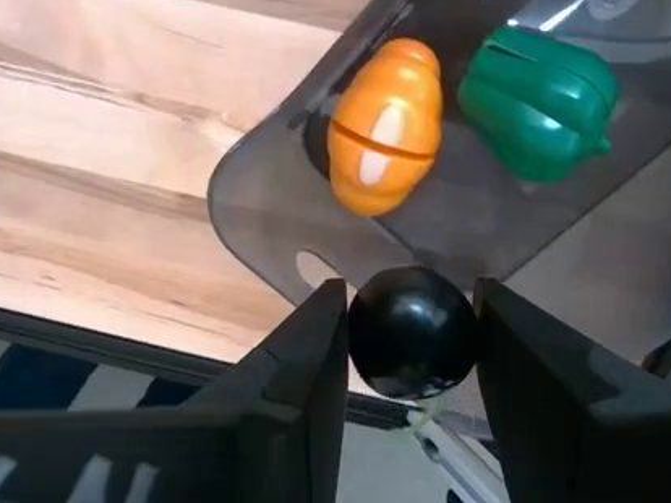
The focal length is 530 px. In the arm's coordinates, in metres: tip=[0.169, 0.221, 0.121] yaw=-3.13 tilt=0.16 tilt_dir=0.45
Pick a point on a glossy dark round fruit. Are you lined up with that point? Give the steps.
Glossy dark round fruit: pixel (409, 326)
Going straight down, the gripper lands at: (418, 300)
Gap right in the image: about 0.000 m
Gap up in the image: about 0.006 m (as if seen from straight overhead; perspective puts the point's pixel below the landing spot)
Image right, in the arm's axes = (cos(yaw), sin(yaw)) = (cos(-3.13), sin(-3.13)) = (-1.000, -0.012)
Image up, in the arm's axes = (-sin(yaw), cos(yaw)) = (0.012, -1.000)
Move = gap right * image right + gap up * image up = 0.000 * (-1.000, -0.012) + 0.006 * (0.012, -1.000) = (0.000, -0.006) m
New position = tip + move = (0.169, 0.221) + (0.000, -0.006) = (0.169, 0.215) m
Distance to move = sqrt(0.000^2 + (-0.006)^2) = 0.006 m
Lined up (within 0.02 m)? 0.006 < 0.02, so yes
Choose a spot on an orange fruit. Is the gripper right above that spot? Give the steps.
Orange fruit: pixel (388, 120)
Going straight down, the gripper lands at: (418, 300)
Gap right in the image: about -0.017 m
Gap up in the image: about 0.012 m
Image right, in the arm's axes = (cos(yaw), sin(yaw)) = (cos(-3.13), sin(-3.13)) = (-1.000, -0.012)
Image up, in the arm's axes = (-sin(yaw), cos(yaw)) = (0.012, -1.000)
Move = gap right * image right + gap up * image up = -0.017 * (-1.000, -0.012) + 0.012 * (0.012, -1.000) = (0.017, -0.012) m
New position = tip + move = (0.169, 0.221) + (0.017, -0.012) = (0.186, 0.209) m
Distance to move = sqrt(0.017^2 + (-0.012)^2) = 0.021 m
Lined up (within 0.02 m)? 0.021 >= 0.02, so no
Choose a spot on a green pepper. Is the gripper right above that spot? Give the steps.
Green pepper: pixel (535, 99)
Going straight down, the gripper lands at: (418, 300)
Gap right in the image: about 0.033 m
Gap up in the image: about 0.023 m
Image right, in the arm's axes = (cos(yaw), sin(yaw)) = (cos(-3.13), sin(-3.13)) = (-1.000, -0.012)
Image up, in the arm's axes = (-sin(yaw), cos(yaw)) = (0.012, -1.000)
Move = gap right * image right + gap up * image up = 0.033 * (-1.000, -0.012) + 0.023 * (0.012, -1.000) = (-0.033, -0.023) m
New position = tip + move = (0.169, 0.221) + (-0.033, -0.023) = (0.136, 0.198) m
Distance to move = sqrt((-0.033)^2 + (-0.023)^2) = 0.040 m
Lined up (within 0.02 m)? 0.040 >= 0.02, so no
